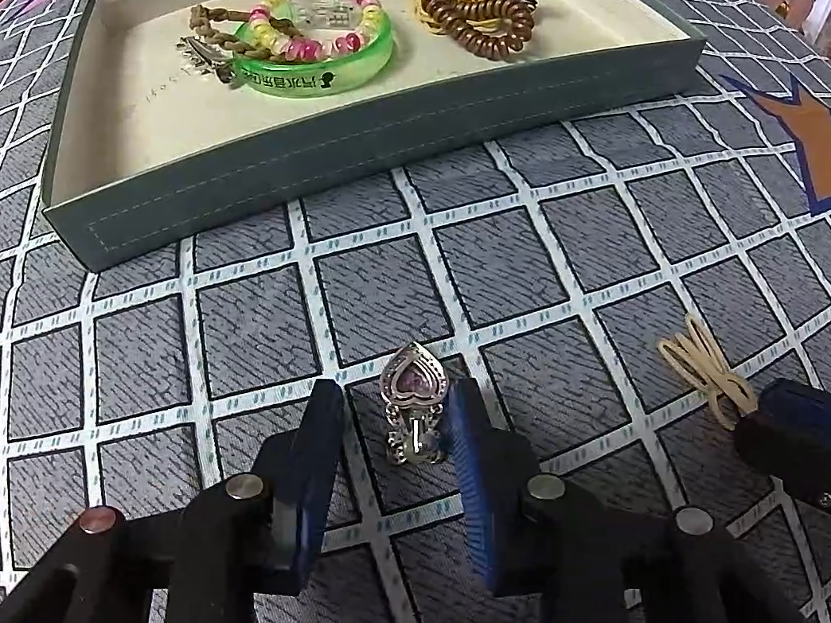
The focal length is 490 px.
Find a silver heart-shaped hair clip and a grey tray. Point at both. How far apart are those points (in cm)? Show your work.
Silver heart-shaped hair clip: pixel (413, 414), depth: about 12.2 cm
Grey tray: pixel (312, 170), depth: about 15.8 cm
Offset across the image: about 7.7 cm
Depth offset = 15.8 - 12.2 = 3.6 cm
Straight-line distance = sqrt(offset across the image^2 + depth offset^2) = sqrt(7.7^2 + 3.6^2) = 8.5 cm
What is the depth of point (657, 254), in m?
0.15
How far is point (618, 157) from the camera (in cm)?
17.8
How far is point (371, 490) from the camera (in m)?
0.12
